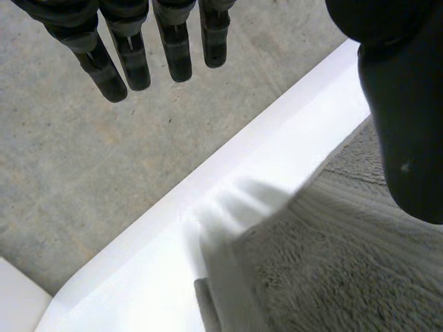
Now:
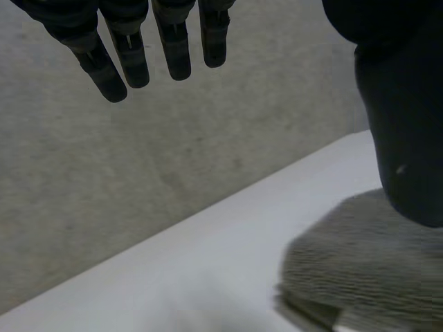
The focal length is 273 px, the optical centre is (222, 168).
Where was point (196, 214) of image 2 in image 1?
[302, 78]
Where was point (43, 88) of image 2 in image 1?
out of view
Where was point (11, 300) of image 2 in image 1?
[141, 204]
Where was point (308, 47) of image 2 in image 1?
out of view
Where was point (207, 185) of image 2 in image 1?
[305, 42]
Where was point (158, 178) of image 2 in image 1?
[248, 44]
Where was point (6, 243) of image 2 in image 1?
[116, 148]
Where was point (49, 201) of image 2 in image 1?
[141, 95]
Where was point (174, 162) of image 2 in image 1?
[262, 19]
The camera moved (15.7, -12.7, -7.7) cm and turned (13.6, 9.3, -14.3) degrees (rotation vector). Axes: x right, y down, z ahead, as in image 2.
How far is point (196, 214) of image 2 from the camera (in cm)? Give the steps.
In image 1: (302, 78)
Lens distortion: small
With the camera's turn undone = (302, 78) rotated by (-13.6, -9.3, 14.3) degrees = (264, 163)
Disparity in x = 264 - 196 = 68 px
Pixels from centre = 264 - 222 = 42 px
Depth = (focal length * move right - pixels from centre * move ahead) / disparity = (273 * 15.7 - 42 * (-7.7)) / 68 = (4286.1 - (-323.4)) / 68 = 4609.5 / 68 = 67.8 cm
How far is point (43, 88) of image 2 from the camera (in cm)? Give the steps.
In image 1: out of view, so can't triangulate
Depth ~ 55.0 cm
